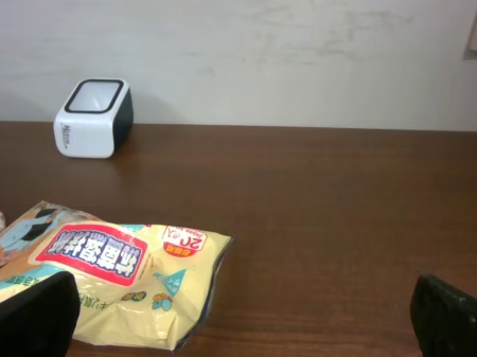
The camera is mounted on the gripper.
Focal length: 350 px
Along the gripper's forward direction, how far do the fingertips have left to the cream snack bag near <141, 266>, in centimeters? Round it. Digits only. 15
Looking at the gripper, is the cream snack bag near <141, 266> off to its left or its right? left
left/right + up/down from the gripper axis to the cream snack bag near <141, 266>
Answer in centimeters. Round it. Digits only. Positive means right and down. -9, 13
